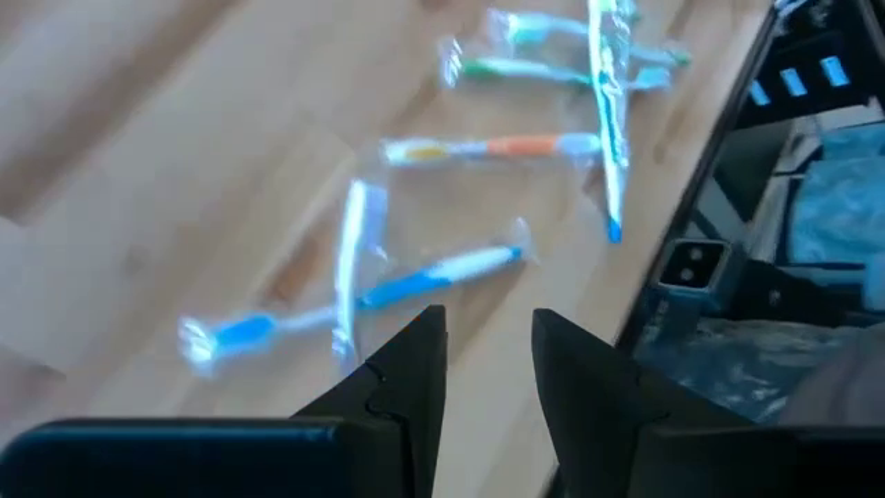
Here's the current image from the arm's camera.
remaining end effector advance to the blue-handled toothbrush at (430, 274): 13.5 centimeters
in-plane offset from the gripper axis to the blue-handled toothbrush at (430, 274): 1.9 centimeters to the left, 4.2 centimeters down
